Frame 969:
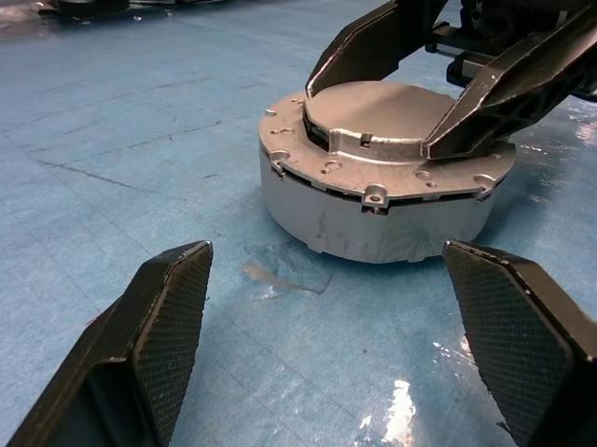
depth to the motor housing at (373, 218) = 11 cm
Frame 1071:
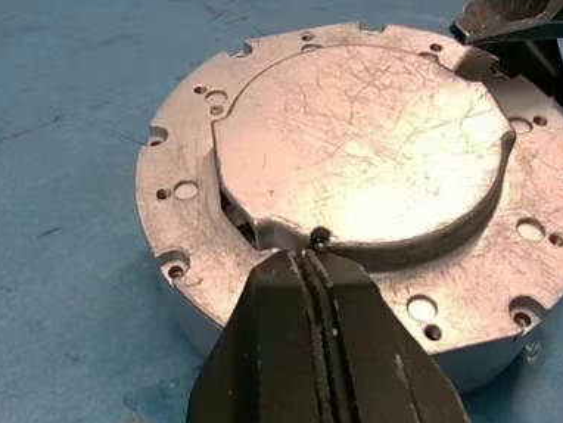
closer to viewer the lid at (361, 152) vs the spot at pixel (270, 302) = The spot at pixel (270, 302)
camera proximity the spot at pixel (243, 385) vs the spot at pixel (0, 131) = The spot at pixel (243, 385)
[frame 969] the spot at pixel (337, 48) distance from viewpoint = 15 cm
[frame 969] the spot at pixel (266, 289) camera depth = 12 cm
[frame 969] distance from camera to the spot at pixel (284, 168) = 12 cm
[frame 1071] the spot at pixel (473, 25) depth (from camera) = 14 cm
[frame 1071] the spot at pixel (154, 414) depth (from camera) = 12 cm
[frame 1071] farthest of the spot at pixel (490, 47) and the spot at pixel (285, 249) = The spot at pixel (490, 47)
